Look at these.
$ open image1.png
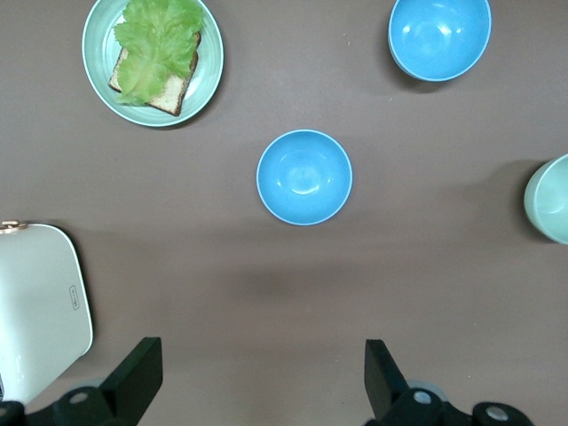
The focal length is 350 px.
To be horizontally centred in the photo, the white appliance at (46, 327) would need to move right.
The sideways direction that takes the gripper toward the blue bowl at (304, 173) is right.
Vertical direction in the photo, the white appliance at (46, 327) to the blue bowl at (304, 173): up.
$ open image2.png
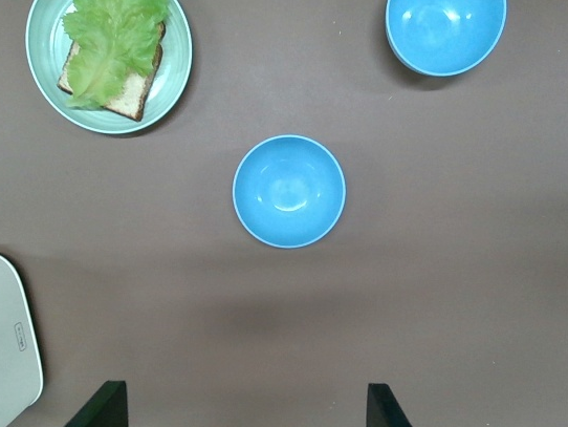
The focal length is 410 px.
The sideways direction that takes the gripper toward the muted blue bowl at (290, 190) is right.
